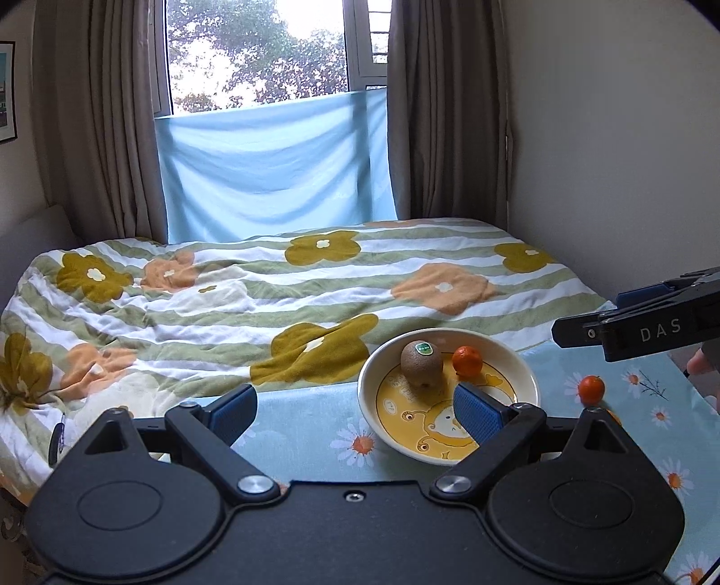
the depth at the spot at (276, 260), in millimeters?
1114 millimeters
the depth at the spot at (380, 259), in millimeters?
1085 millimeters
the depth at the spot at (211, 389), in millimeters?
645 millimeters
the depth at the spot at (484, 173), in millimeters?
1422 millimeters
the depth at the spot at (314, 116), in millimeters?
1352 millimeters
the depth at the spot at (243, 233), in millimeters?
1553 millimeters
